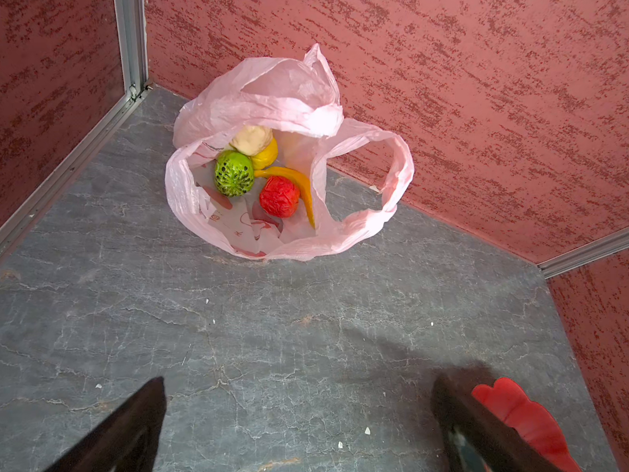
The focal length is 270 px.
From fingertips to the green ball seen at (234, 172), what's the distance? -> 39.7 centimeters.
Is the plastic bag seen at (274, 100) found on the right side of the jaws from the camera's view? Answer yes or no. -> No.
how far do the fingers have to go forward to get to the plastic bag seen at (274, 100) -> 12.0 centimeters.
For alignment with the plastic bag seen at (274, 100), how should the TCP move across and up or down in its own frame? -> Left by 1.3 centimeters, then up by 8.4 centimeters.
